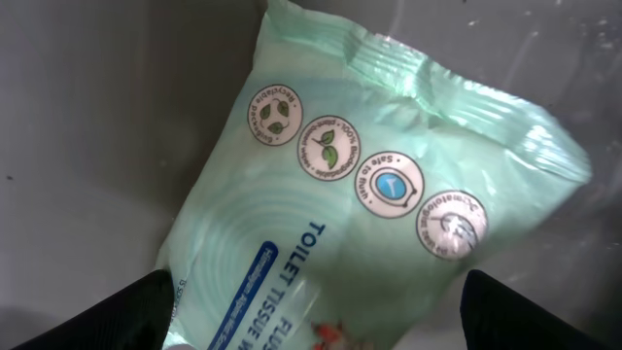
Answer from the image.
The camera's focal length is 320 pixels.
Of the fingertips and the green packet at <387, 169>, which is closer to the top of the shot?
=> the green packet at <387, 169>
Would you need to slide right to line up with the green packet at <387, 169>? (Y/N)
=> Y
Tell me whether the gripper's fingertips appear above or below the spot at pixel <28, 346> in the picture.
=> above
